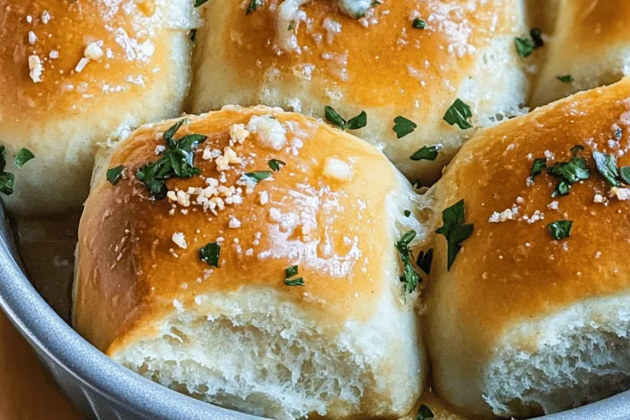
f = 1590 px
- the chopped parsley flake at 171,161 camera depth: 276 mm
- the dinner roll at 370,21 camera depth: 295 mm
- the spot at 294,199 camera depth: 272 mm
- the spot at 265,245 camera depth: 267 mm
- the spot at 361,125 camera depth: 292 mm
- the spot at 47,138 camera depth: 290 mm
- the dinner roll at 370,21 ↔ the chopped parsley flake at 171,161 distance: 46 mm
